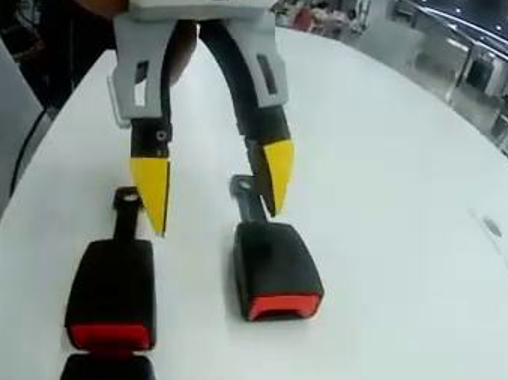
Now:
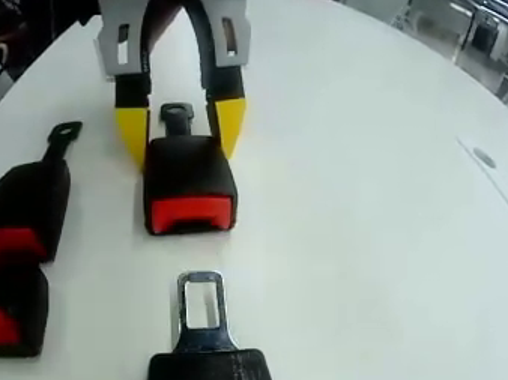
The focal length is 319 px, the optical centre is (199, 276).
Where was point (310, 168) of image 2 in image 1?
[360, 250]
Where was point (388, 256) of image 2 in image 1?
[426, 332]
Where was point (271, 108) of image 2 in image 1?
[320, 184]
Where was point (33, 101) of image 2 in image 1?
[79, 151]
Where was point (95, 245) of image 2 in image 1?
[190, 333]
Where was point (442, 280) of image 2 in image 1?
[465, 348]
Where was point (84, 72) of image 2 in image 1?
hidden
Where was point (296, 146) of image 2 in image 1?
[346, 226]
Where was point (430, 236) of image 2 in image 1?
[455, 308]
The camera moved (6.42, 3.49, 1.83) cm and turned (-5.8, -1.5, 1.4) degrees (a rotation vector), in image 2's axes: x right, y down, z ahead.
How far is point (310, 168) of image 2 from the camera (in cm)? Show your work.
Match in image 1: (360, 250)
Lens distortion: too large to triangulate
Depth ≈ 24.4 cm
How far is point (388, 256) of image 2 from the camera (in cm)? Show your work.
Match in image 1: (426, 332)
Lens distortion: too large to triangulate
Depth ≈ 19.6 cm
